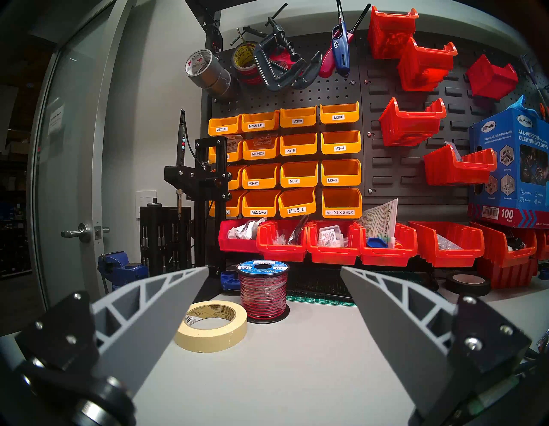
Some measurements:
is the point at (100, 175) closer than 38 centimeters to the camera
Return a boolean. false
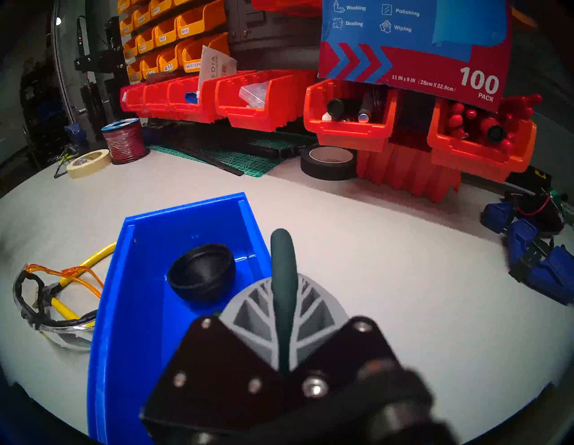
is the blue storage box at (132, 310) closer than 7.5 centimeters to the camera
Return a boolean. false
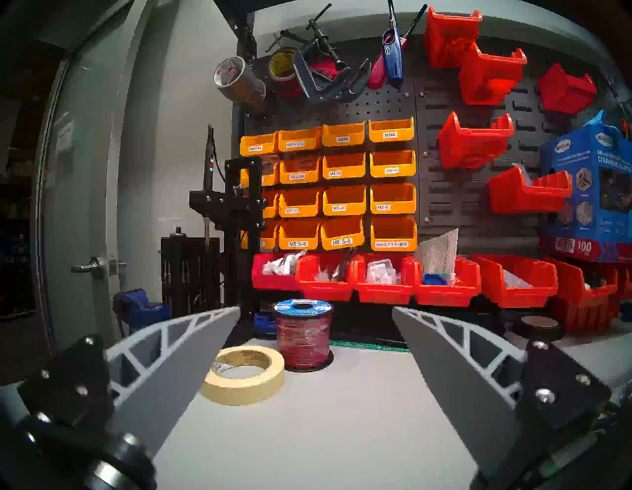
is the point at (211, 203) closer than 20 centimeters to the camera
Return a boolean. false
